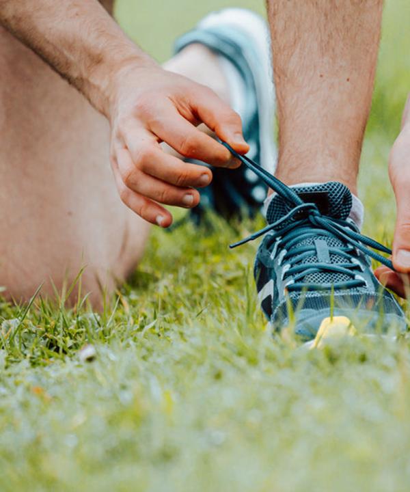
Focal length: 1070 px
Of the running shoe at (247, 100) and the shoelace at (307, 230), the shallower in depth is the shoelace.
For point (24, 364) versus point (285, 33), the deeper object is point (285, 33).
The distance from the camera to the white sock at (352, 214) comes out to 0.780 m.
